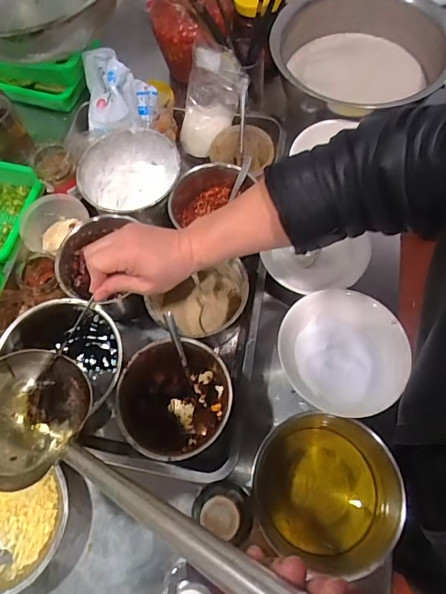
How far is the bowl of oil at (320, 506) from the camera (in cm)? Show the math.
Opposite edges: (330, 415), (330, 576)
Physical size ~ 18.0 cm
Apparent size = 576 - 415 = 161 px
Focal length ~ 450 px
Distance from the camera = focal length * physical size / apparent size = 450 * 18.0 / 161 = 50.3 cm
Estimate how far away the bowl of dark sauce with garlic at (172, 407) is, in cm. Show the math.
Opposite edges: (171, 339), (171, 463)
Physical size ~ 16.0 cm
Apparent size = 463 - 339 = 124 px
Distance from the camera = focal length * physical size / apparent size = 450 * 16.0 / 124 = 58.1 cm
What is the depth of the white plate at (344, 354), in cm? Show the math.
Opposite edges: (277, 354), (412, 354)
Physical size ~ 16.1 cm
Apparent size = 412 - 277 = 135 px
Distance from the camera = focal length * physical size / apparent size = 450 * 16.1 / 135 = 53.7 cm
